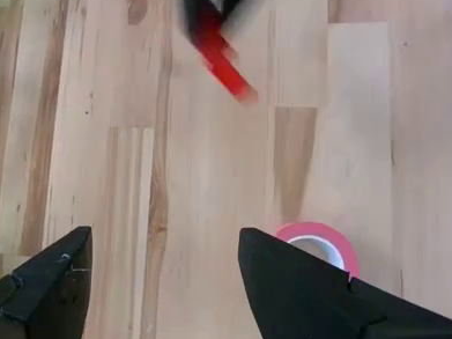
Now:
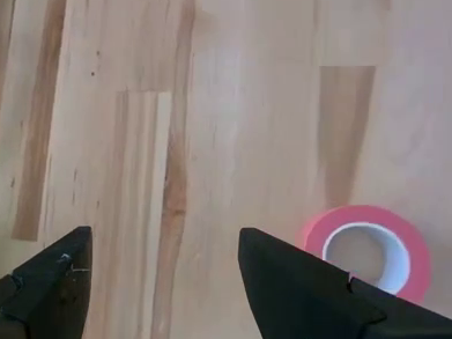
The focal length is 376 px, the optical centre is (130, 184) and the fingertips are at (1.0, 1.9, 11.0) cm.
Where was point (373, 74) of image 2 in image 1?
[316, 114]
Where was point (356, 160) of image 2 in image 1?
[304, 184]
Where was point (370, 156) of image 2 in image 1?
[315, 181]
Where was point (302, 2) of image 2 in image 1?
[259, 55]
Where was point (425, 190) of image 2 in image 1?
[358, 208]
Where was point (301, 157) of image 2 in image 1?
[261, 182]
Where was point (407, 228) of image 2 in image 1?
[342, 239]
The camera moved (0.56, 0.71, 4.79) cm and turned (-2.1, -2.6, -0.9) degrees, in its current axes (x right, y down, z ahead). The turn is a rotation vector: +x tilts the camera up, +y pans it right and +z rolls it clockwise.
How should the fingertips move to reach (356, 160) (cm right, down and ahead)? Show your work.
Match in image 1: (304, 184)
Lens distortion: small
Corrected for the turn = (304, 184) rotated by (2.1, 2.6, 0.9) degrees = (325, 173)
Disparity in x = 325 - 356 = -31 px
Pixels from centre = 325 - 130 = 195 px
Depth = (focal length * move right - pixels from centre * move ahead) / disparity = (376 * 0.56 - 195 * 4.79) / (-31) = (210.56 - 934.05) / (-31) = -723.49 / (-31) = 23.3 cm
Right of the camera ~ 14.2 cm
Down from the camera ~ -1.5 cm
From the fingertips = (right, down, depth) - fingertips = (14.2, -1.5, 23.3) - (1.0, 1.9, 11.0) = (13.2, -3.4, 12.3) cm
Would closing now pinch that exact spot? no
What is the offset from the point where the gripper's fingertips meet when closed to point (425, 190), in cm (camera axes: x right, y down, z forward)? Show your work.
Match in image 1: (358, 208)
Lens distortion: small
Corrected for the turn = (358, 208) rotated by (2.1, 2.6, 0.9) degrees = (381, 198)
Disparity in x = 381 - 425 = -44 px
Pixels from centre = 381 - 130 = 251 px
Depth = (focal length * move right - pixels from centre * move ahead) / disparity = (376 * 0.56 - 251 * 4.79) / (-44) = (210.56 - 1202.29) / (-44) = -991.73 / (-44) = 22.5 cm
Right of the camera ~ 17.9 cm
Down from the camera ~ 0.3 cm
From the fingertips = (right, down, depth) - fingertips = (17.9, 0.3, 22.5) - (1.0, 1.9, 11.0) = (16.9, -1.6, 11.5) cm
Would closing now pinch that exact spot? no
